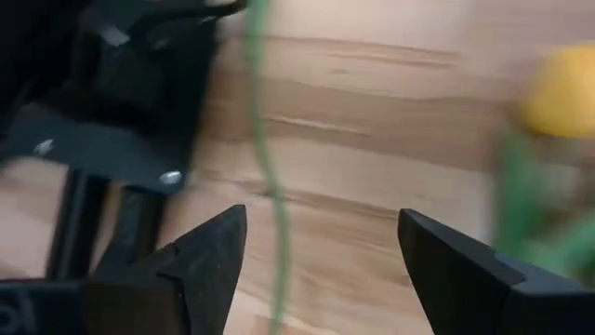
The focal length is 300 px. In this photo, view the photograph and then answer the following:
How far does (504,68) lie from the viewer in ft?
0.57

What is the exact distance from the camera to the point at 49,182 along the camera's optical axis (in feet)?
0.79

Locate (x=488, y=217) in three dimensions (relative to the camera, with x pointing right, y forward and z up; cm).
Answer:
(10.9, 17.2, -2.7)

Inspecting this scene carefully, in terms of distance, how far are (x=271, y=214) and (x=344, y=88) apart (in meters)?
0.10

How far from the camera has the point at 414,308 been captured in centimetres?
17.9

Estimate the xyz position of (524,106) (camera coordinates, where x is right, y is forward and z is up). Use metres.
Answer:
(0.118, 0.157, 0.033)

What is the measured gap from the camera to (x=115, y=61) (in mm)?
153

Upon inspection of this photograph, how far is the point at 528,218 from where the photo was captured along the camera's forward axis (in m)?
0.17

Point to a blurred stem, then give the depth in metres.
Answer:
(270, 176), 0.203 metres

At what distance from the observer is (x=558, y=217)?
0.537 ft

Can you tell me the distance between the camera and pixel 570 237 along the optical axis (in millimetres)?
148

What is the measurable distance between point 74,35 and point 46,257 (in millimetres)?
187

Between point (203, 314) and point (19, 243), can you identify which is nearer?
point (203, 314)

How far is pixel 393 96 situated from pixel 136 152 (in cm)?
17.0

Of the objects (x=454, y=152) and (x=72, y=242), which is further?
(x=72, y=242)

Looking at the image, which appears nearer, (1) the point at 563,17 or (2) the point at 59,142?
(1) the point at 563,17

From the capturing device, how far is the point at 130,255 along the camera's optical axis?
0.658 feet

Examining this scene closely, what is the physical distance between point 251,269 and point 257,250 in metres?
0.01
